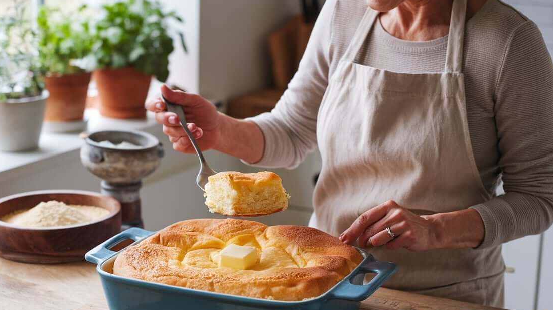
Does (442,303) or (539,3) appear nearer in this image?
(442,303)

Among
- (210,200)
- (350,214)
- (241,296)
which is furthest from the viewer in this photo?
(350,214)

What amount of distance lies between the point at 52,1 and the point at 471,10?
5.19ft

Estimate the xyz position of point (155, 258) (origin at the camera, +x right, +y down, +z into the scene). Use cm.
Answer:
(-20, 17, 121)

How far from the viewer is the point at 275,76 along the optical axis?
10.6ft

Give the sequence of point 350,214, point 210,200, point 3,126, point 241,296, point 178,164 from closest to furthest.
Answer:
point 241,296, point 210,200, point 350,214, point 3,126, point 178,164

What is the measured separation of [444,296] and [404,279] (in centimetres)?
9

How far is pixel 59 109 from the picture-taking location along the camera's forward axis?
2323mm

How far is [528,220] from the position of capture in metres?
1.45

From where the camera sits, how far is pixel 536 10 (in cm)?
309

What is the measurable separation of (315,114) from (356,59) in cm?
20

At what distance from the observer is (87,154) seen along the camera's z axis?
1722 millimetres

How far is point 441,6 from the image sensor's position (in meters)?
1.53

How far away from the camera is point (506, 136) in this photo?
145 centimetres

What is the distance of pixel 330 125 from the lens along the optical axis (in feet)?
5.22

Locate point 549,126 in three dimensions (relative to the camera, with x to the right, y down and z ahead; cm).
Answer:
(52, -6, 142)

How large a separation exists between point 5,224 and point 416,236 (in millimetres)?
825

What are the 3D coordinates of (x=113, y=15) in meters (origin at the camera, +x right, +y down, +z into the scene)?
(-0.55, -0.48, 2.47)

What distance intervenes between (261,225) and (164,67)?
49.3 inches

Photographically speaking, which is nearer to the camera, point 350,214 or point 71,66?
point 350,214

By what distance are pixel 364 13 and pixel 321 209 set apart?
1.46ft

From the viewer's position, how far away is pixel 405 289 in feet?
5.09
